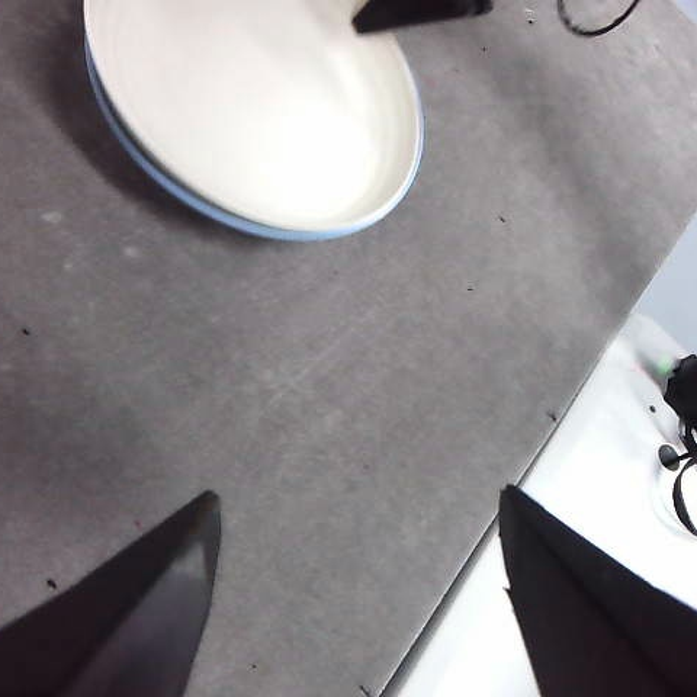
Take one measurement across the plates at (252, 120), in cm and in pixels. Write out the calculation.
Physical size ≈ 20.5 cm
Endpoints: (106, 120), (423, 120)
Apparent size = 423 - 106 = 317 px
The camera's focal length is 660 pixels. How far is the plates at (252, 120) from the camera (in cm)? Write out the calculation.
Depth = focal length · physical size / apparent size = 660 · 20.5 / 317 = 42.7 cm
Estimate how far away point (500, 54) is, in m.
0.610
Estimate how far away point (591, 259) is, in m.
0.549
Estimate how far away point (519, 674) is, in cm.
37.1
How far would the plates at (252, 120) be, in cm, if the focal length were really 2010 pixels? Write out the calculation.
Depth = focal length · physical size / apparent size = 2010 · 20.5 / 317 = 130.0 cm
